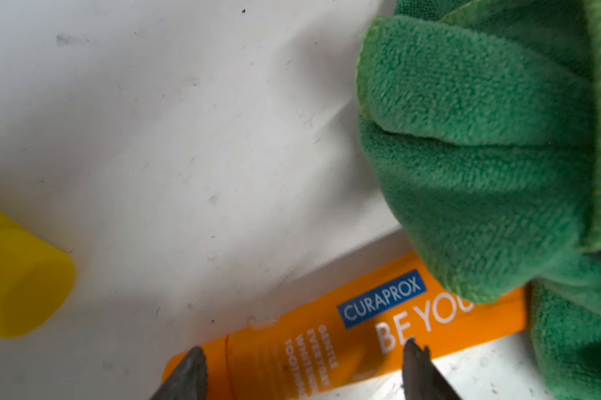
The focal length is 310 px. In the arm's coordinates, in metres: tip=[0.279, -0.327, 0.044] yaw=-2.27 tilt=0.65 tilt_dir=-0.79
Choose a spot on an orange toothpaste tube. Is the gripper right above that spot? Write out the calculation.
Orange toothpaste tube: pixel (345, 340)
Spot straight below the gripper: (299, 344)
Gap right in the picture ≈ 0.016 m
Gap up in the picture ≈ 0.001 m
Picture right, in the arm's axes = (cos(yaw), sin(yaw)) = (cos(-2.27), sin(-2.27)) = (-0.644, -0.765)
Picture up, in the arm's axes = (-sin(yaw), cos(yaw)) = (0.765, -0.644)
Move = gap right · picture right + gap up · picture up = 0.016 · (-0.644, -0.765) + 0.001 · (0.765, -0.644) = (-0.010, -0.013) m
Goal = tip + move = (0.279, -0.327) + (-0.010, -0.013) = (0.269, -0.340) m
Length of the move = √((-0.010)² + (-0.013)²) = 0.016 m
Lined up (within 0.02 m)? 0.016 < 0.02, so yes
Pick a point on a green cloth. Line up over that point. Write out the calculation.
Green cloth: pixel (485, 139)
Spot straight below the gripper: (299, 344)
Gap right in the picture ≈ 0.044 m
Gap up in the picture ≈ 0.057 m
Picture right, in the arm's axes = (cos(yaw), sin(yaw)) = (cos(-2.27), sin(-2.27)) = (-0.644, -0.765)
Picture up, in the arm's axes = (-sin(yaw), cos(yaw)) = (0.765, -0.644)
Move = gap right · picture right + gap up · picture up = 0.044 · (-0.644, -0.765) + 0.057 · (0.765, -0.644) = (0.015, -0.070) m
Goal = tip + move = (0.279, -0.327) + (0.015, -0.070) = (0.294, -0.397) m
Length of the move = √(0.015² + (-0.070)²) = 0.072 m
Lined up to begin with (within 0.02 m)? 0.072 ≥ 0.02, so no
